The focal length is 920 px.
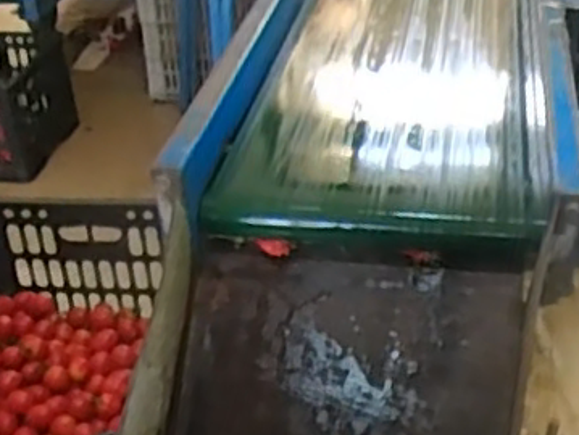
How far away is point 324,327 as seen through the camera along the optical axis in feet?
2.63

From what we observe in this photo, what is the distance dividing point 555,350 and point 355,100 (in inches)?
22.60

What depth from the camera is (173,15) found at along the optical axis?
2.08 m

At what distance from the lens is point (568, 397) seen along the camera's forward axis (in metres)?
1.28

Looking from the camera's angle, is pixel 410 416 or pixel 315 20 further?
pixel 315 20

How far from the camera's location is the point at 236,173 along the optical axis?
2.929 feet

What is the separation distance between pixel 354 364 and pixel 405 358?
0.04m

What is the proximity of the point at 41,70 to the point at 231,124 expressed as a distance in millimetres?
1134

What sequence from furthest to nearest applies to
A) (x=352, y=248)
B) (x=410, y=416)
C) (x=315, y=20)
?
(x=315, y=20), (x=352, y=248), (x=410, y=416)

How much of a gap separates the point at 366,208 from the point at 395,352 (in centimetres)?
14.2

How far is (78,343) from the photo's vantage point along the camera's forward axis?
1.25 meters

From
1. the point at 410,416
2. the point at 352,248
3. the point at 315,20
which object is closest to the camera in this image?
the point at 410,416

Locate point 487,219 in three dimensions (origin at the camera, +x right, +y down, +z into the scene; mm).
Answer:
(176, 3, 817)

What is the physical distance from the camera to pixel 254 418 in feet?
2.48

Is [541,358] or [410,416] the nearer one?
[410,416]

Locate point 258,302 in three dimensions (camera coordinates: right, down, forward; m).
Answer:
(-0.028, 0.077, 0.826)

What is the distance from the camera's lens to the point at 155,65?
214.6 cm

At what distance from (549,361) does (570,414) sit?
108 mm

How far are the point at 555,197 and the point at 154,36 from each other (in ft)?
4.99

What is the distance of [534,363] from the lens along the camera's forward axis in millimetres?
1331

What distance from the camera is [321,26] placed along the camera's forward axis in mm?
1222

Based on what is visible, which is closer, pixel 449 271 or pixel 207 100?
pixel 449 271

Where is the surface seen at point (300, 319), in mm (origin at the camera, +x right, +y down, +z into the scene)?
(10, 91, 812)
